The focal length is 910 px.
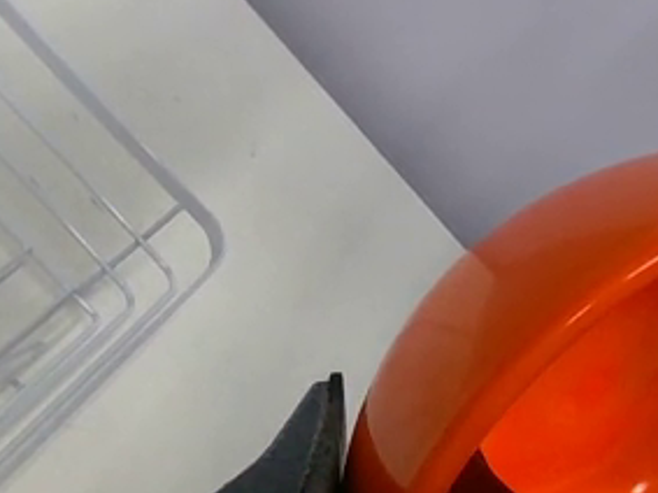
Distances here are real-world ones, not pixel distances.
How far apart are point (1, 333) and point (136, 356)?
76 mm

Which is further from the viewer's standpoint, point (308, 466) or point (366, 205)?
point (366, 205)

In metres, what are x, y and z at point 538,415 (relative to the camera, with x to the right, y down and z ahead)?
(0.038, 0.031, 0.162)

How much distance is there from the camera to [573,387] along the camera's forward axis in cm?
16.2

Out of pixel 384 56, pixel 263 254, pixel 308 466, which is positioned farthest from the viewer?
pixel 384 56

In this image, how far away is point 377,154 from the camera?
77.8cm

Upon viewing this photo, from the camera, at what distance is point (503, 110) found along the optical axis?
0.759 m

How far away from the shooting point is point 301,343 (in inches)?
24.23

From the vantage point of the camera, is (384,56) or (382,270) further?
(384,56)

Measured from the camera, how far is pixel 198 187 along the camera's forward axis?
2.051 ft

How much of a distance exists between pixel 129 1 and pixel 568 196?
60.1cm

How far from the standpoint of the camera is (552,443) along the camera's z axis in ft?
0.536

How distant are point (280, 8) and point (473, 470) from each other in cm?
72.9

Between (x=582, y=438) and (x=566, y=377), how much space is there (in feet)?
0.043

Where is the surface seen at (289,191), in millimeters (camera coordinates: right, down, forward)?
(-27, -39, 683)

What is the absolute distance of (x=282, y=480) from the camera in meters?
0.102

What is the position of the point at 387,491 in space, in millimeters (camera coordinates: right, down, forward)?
(7, 28, 101)

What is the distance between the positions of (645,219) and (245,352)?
49.6 cm

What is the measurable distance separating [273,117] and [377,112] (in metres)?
0.131

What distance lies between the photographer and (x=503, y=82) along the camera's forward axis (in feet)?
2.450

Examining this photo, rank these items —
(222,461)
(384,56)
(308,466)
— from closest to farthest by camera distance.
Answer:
(308,466) < (222,461) < (384,56)

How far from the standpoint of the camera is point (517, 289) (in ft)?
0.333

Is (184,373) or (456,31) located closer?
(184,373)
